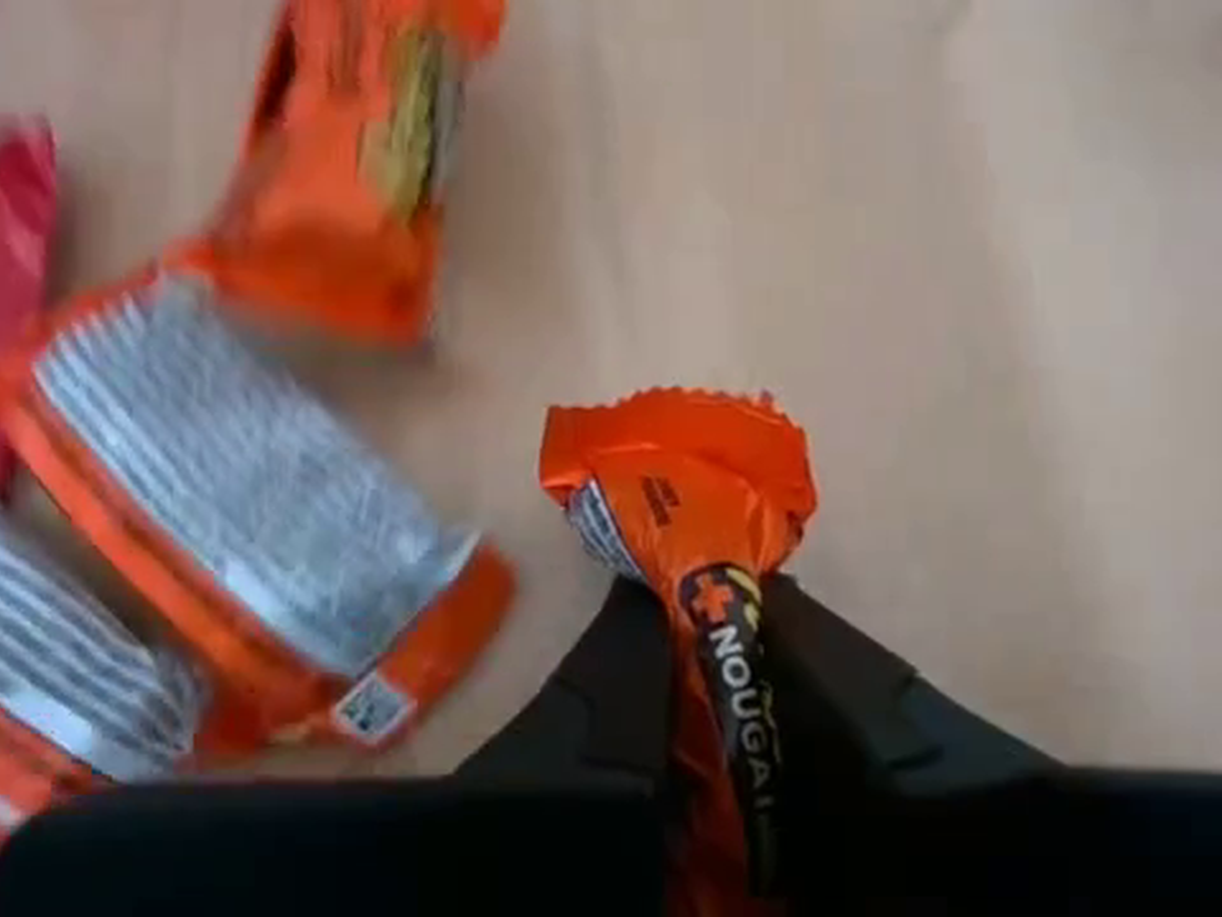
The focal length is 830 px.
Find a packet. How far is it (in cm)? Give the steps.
Location: (329, 597)
Endpoints: (26, 353), (417, 714)
Span in pixels = √((417 - 26)² + (714 - 353)²) = 532 px
Real span ≈ 7.2 cm
Distance = focal length × real span / span in pixels = 830 × 7.2 / 532 = 11.2 cm
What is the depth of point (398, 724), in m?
0.11
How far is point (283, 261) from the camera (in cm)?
10.9
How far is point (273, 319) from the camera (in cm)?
13.1
